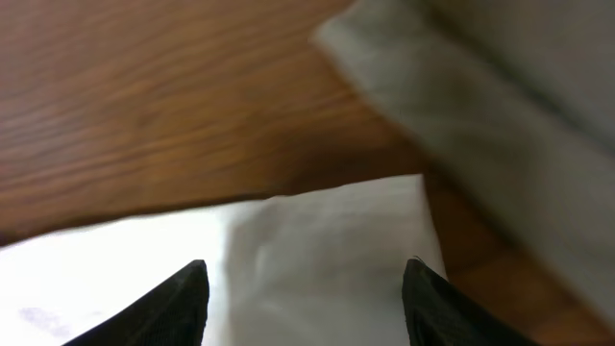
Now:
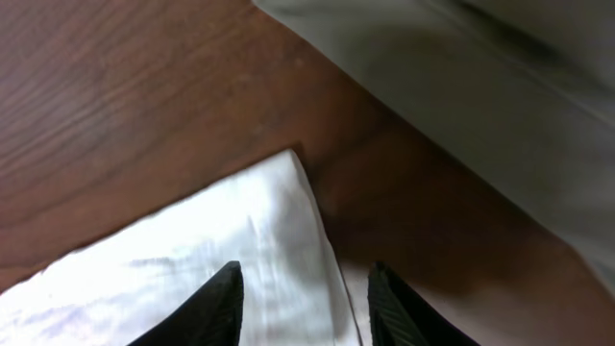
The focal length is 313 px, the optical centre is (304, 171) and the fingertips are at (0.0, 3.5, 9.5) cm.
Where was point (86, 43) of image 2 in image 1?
[135, 83]
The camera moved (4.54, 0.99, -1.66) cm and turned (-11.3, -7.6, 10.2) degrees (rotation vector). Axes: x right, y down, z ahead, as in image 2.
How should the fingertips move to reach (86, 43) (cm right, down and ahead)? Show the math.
In image 1: (135, 83)
Lens distortion: small
With the camera's turn undone = (135, 83) rotated by (11.3, 7.6, -10.2) degrees = (158, 49)
Shift in x = 158 - 86 = 72 px
Pixels from centre = 158 - 304 = -146 px
Depth = (focal length × move right - pixels from centre × move ahead) / shift = (313 × 4.54 - (-146) × (-1.66)) / 72 = (1421.02 - 242.36) / 72 = 1178.66 / 72 = 16.4 cm
Right of the camera ≈ -11.6 cm
Down from the camera ≈ -6.8 cm
From the fingertips = (right, down, depth) - fingertips = (-11.6, -6.8, 16.4) - (0.0, 3.5, 9.5) = (-11.6, -10.3, 6.9) cm
Would the fingertips close on that exact spot? no
